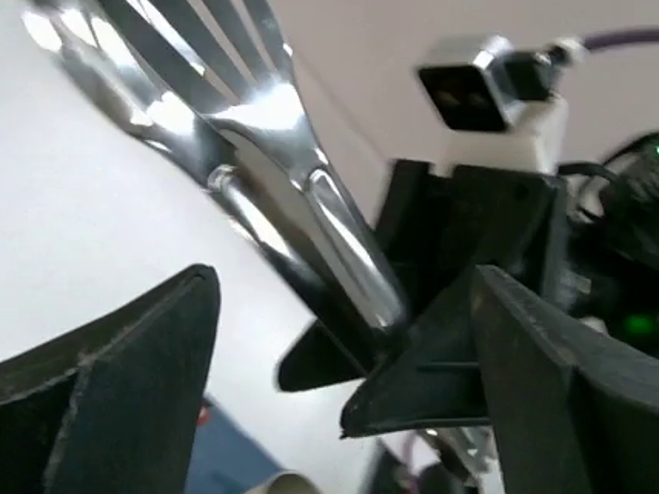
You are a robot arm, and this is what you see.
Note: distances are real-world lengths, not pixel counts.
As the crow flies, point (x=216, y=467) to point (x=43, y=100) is 39.6 cm.
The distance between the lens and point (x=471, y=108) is 27.1 cm.
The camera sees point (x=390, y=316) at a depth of 22.0 cm.
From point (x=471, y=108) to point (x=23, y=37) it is 55.4 cm.
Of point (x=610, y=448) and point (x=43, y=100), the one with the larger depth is point (x=43, y=100).
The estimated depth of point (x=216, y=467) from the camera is 55.1 cm.
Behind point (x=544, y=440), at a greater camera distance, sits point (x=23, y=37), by 54.9 cm.
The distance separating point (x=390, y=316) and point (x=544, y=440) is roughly 13.2 cm.
